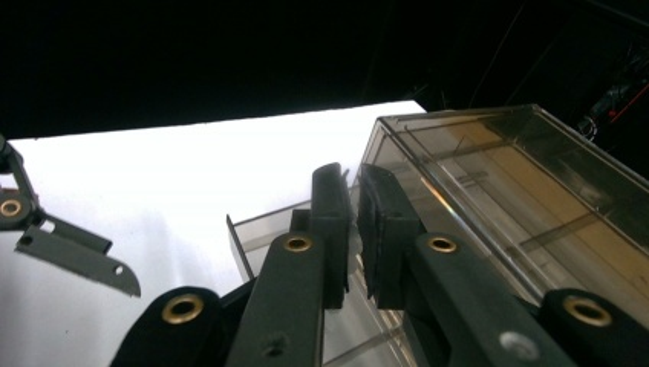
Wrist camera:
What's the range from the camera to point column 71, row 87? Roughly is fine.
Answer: Around 87 centimeters.
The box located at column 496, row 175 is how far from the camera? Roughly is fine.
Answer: Around 24 centimeters.
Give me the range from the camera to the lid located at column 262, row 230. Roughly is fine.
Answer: Around 18 centimeters.
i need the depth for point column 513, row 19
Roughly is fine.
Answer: Around 101 centimeters.
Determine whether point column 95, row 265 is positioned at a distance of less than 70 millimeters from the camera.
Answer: No.
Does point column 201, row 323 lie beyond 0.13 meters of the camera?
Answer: No.
